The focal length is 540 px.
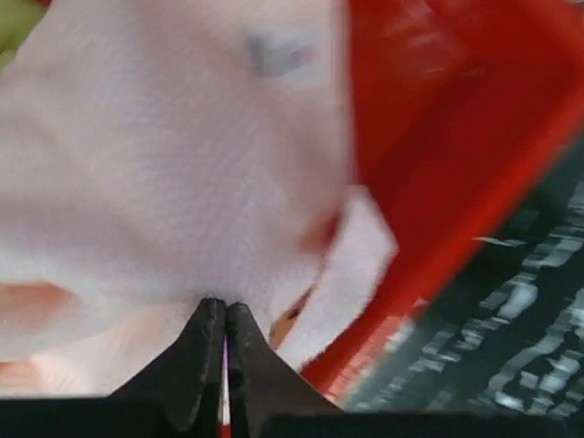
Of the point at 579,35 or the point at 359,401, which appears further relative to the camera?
the point at 359,401

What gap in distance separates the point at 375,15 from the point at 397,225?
0.116 metres

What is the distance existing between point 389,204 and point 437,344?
4.60 inches

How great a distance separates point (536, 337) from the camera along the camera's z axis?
389 millimetres

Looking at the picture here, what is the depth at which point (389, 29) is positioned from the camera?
312 millimetres

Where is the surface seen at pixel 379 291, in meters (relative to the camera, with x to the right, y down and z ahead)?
(0.044, 0.037, 0.280)

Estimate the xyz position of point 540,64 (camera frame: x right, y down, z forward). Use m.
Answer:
(0.120, -0.075, 0.279)

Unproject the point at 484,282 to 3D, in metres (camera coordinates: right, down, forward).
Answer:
(0.126, 0.042, 0.368)

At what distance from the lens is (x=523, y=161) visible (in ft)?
0.864

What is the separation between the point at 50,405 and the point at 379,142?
307 mm

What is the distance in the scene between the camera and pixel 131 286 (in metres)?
0.158

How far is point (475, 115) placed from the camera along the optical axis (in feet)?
0.990

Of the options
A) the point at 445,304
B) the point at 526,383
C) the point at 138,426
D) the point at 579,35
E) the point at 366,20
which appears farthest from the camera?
the point at 526,383

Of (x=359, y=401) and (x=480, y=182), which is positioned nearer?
(x=480, y=182)

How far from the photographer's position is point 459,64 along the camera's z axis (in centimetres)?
32.3

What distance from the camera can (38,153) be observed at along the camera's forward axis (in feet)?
0.567

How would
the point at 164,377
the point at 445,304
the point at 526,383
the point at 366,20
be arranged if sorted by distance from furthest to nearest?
1. the point at 526,383
2. the point at 445,304
3. the point at 366,20
4. the point at 164,377

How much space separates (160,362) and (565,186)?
1.109ft

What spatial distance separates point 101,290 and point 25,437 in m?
0.135

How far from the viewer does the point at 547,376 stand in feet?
1.310

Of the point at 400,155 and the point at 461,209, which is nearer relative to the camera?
the point at 461,209

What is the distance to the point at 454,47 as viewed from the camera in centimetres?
32.0

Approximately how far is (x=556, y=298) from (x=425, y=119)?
0.163 meters
